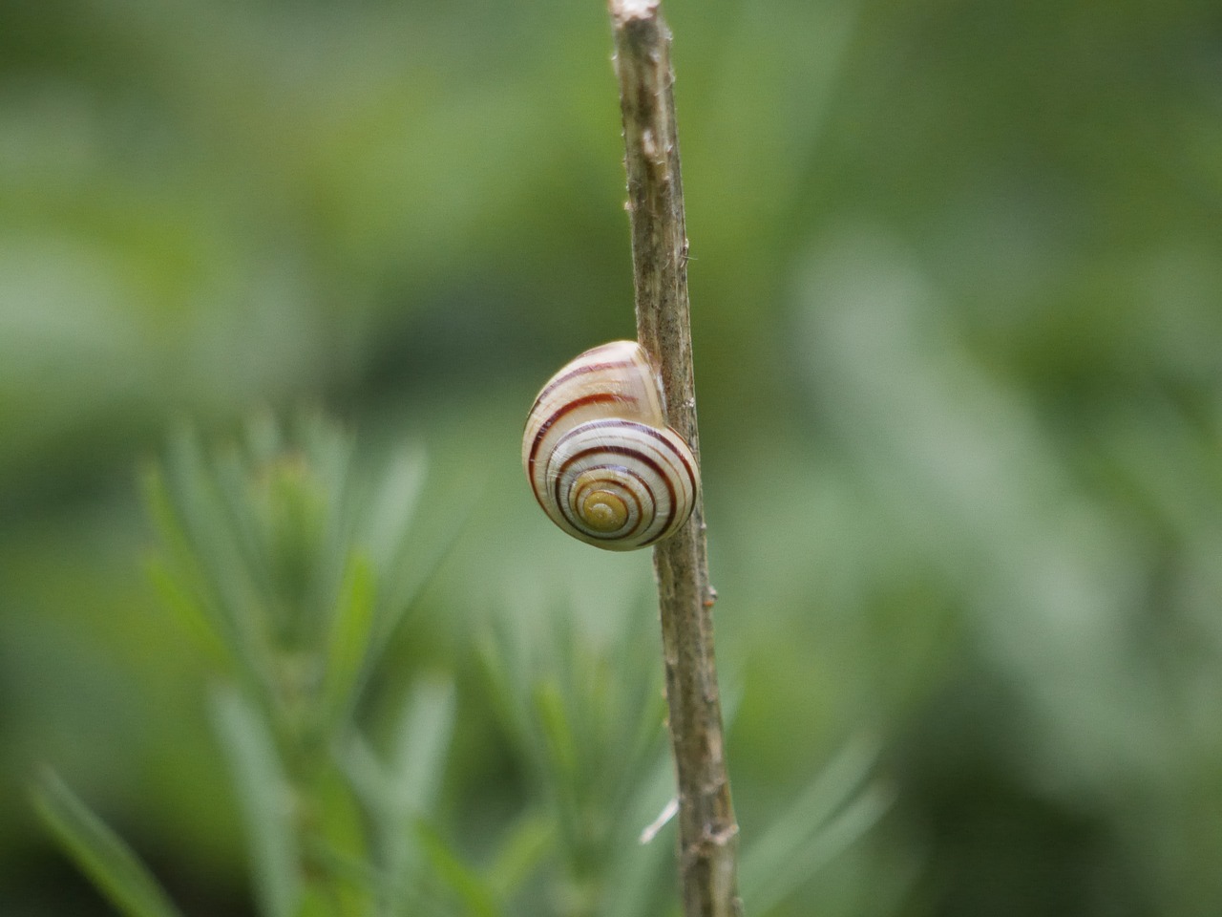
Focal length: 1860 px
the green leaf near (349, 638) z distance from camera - 18 centimetres
